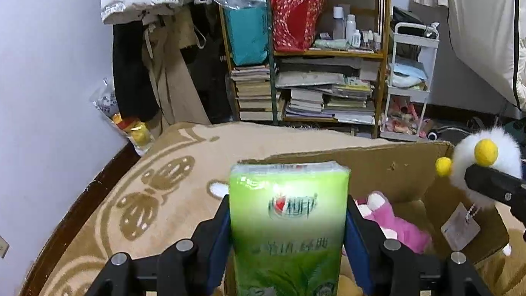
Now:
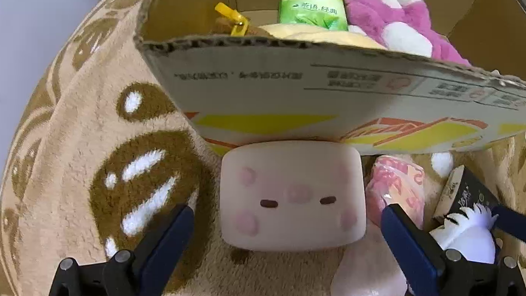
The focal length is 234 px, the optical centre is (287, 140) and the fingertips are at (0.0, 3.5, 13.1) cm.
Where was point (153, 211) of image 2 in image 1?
out of view
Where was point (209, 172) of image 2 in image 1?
out of view
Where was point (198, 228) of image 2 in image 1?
out of view
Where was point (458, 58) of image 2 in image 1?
[417, 236]
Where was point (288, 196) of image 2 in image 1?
out of view
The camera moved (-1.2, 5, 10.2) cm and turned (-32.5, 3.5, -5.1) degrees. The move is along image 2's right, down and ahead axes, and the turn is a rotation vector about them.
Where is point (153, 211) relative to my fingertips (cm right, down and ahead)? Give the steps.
In image 1: out of view, so can't triangulate
Depth ≈ 13.6 cm
Right of the camera ≈ -9.2 cm
Down from the camera ≈ 4.9 cm
From the fingertips = (right, down, depth) - fingertips = (-9.2, 4.9, 13.6) - (0.0, 3.5, 13.1) = (-9.2, 1.4, 0.5) cm
Between the fingers? no
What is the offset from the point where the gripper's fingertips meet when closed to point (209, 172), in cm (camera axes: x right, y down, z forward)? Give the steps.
In image 1: out of view, so can't triangulate
Depth ≈ 14.8 cm
Right of the camera ≈ -5.2 cm
Down from the camera ≈ 2.1 cm
From the fingertips = (right, down, depth) - fingertips = (-5.2, 2.1, 14.8) - (0.0, 3.5, 13.1) = (-5.2, -1.4, 1.7) cm
Between the fingers? no
